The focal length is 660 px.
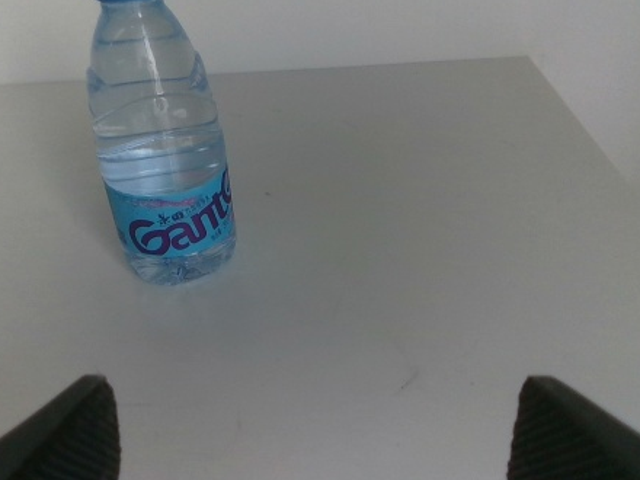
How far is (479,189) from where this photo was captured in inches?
17.31

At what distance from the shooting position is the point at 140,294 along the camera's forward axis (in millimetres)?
356

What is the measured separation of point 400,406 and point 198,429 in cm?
8.8

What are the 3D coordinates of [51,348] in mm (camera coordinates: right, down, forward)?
(-134, 54, 320)

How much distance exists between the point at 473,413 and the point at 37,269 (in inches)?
10.00

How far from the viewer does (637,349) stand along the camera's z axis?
0.31m

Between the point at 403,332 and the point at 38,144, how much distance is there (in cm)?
35.0

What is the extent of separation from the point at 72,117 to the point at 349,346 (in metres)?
0.37

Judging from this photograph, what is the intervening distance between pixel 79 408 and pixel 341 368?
21.7 cm

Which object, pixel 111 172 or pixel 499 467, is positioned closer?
pixel 499 467

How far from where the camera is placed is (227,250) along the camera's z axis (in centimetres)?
36.6

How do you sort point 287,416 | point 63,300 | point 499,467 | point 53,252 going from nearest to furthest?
point 499,467, point 287,416, point 63,300, point 53,252

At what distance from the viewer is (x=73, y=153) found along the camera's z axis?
1.646 ft

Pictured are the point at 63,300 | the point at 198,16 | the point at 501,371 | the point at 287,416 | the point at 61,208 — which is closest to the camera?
the point at 287,416

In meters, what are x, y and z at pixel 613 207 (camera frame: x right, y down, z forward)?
(0.179, -0.020, 0.419)

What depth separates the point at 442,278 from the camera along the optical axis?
36.2 centimetres

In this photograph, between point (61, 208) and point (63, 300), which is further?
point (61, 208)

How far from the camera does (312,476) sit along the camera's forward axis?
10.14 inches

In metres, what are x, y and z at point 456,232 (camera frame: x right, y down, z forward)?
(0.081, -0.005, 0.400)

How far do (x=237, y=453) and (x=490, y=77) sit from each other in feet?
1.47

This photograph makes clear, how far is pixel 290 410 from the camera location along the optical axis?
0.29 meters

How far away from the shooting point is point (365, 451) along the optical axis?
0.878ft

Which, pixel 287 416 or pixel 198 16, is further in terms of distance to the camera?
pixel 198 16
